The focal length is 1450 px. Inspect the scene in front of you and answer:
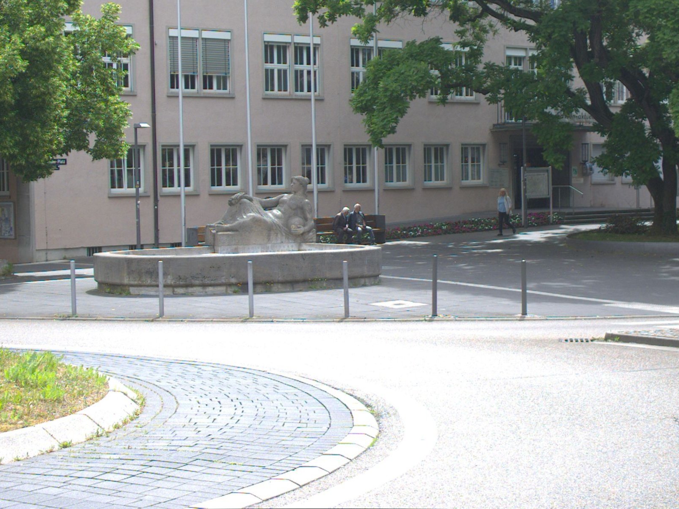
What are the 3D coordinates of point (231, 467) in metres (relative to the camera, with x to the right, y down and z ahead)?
(-0.69, 1.35, 9.25)

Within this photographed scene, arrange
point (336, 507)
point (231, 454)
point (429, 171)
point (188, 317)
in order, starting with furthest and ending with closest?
1. point (429, 171)
2. point (188, 317)
3. point (231, 454)
4. point (336, 507)

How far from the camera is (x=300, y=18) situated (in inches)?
1979

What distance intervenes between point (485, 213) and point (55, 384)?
45077 mm

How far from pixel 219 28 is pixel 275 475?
132 ft

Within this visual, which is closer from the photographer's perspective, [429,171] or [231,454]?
[231,454]

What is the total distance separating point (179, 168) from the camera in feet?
156

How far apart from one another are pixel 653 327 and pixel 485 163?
33.9 metres

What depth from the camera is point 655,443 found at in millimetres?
10613

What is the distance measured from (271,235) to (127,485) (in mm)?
23738

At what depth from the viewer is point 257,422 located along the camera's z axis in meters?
11.4

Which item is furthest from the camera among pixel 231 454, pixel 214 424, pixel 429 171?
pixel 429 171

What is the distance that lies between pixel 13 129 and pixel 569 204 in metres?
31.5

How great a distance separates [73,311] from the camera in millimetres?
25562

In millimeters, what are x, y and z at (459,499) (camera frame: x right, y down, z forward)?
(699, 1416, 8496)

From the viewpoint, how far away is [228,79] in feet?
160

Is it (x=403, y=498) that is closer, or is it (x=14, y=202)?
(x=403, y=498)

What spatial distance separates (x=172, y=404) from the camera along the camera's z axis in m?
12.6

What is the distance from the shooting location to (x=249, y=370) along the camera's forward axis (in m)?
15.8

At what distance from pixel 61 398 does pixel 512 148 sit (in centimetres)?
4685

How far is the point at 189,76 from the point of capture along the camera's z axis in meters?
47.7

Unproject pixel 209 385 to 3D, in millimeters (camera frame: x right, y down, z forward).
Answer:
(-1277, 1285, 14298)

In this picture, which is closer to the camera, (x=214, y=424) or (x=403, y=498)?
(x=403, y=498)
